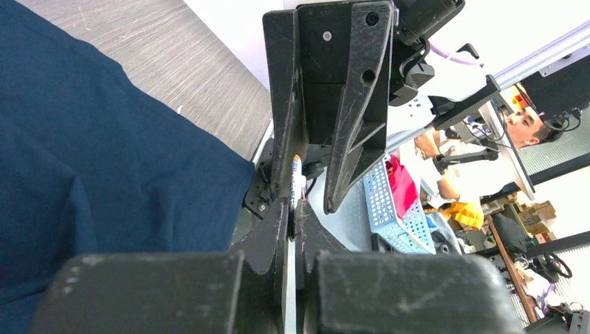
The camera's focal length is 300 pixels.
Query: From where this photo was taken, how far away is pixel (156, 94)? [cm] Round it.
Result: ~48 centimeters
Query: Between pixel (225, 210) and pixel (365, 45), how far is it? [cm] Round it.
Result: ~36 centimeters
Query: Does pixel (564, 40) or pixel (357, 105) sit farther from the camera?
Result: pixel (564, 40)
